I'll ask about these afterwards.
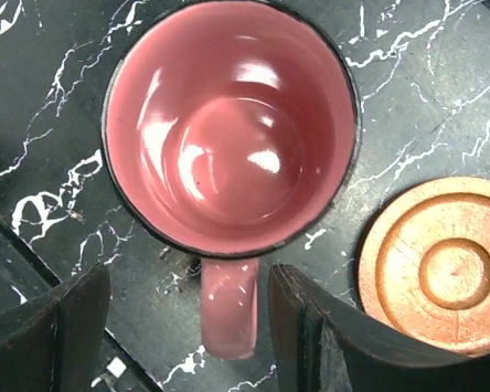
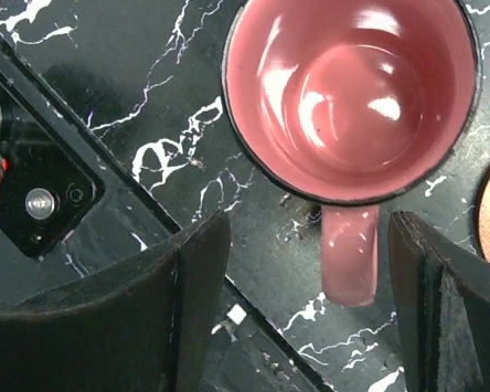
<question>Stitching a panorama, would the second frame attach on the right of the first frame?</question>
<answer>no</answer>
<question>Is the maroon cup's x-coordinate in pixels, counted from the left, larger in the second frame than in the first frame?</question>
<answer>yes</answer>
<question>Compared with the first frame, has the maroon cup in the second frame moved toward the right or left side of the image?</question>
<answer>right</answer>
